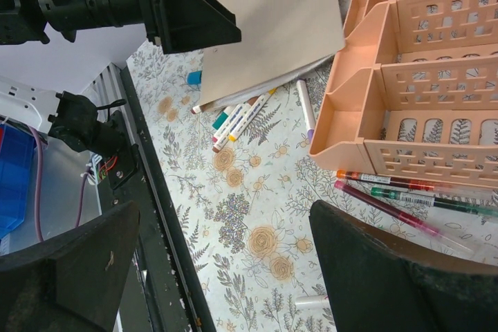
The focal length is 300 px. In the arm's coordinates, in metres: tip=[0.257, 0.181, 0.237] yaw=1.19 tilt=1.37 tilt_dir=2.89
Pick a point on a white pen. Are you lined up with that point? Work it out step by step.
White pen: at (238, 128)
Where the gripper would land, going straight down: (341, 265)
Error right in the image ≈ -0.114 m
Error up in the image ≈ 0.211 m
Image right, in the arm's axes = (cos(yaw), sin(yaw)) = (cos(1.19), sin(1.19)) = (0.372, 0.928)
Image up, in the arm's axes = (-sin(yaw), cos(yaw)) = (-0.928, 0.372)
Move = error right × image right + error up × image up = -0.114 × (0.372, 0.928) + 0.211 × (-0.928, 0.372) = (-0.238, -0.027) m
Goal = tip + move = (0.257, 0.181) + (-0.238, -0.027) = (0.019, 0.154) m
Length of the move = √((-0.238)² + (-0.027)²) = 0.240 m
Lined up (within 0.02 m)? 0.240 ≥ 0.02, so no
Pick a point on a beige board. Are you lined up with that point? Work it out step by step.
Beige board: at (291, 29)
Where the gripper would land, going straight down: (341, 265)
Error right in the image ≈ -0.007 m
Error up in the image ≈ 0.340 m
Image right, in the arm's axes = (cos(yaw), sin(yaw)) = (cos(1.19), sin(1.19)) = (0.372, 0.928)
Image up, in the arm's axes = (-sin(yaw), cos(yaw)) = (-0.928, 0.372)
Move = error right × image right + error up × image up = -0.007 × (0.372, 0.928) + 0.340 × (-0.928, 0.372) = (-0.318, 0.120) m
Goal = tip + move = (0.257, 0.181) + (-0.318, 0.120) = (-0.061, 0.301) m
Length of the move = √((-0.318)² + 0.120²) = 0.340 m
Lined up (within 0.02 m)? 0.340 ≥ 0.02, so no
